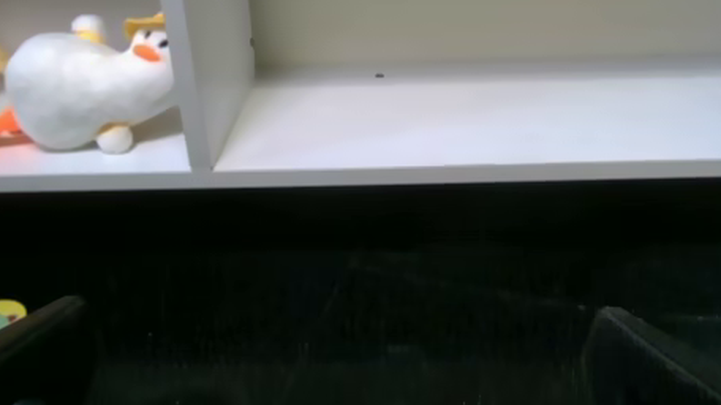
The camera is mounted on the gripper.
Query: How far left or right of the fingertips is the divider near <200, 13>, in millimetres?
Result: 89 mm to the left to line up with the divider near <200, 13>.
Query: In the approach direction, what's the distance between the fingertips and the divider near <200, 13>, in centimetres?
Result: The divider near <200, 13> is 23.8 cm ahead.
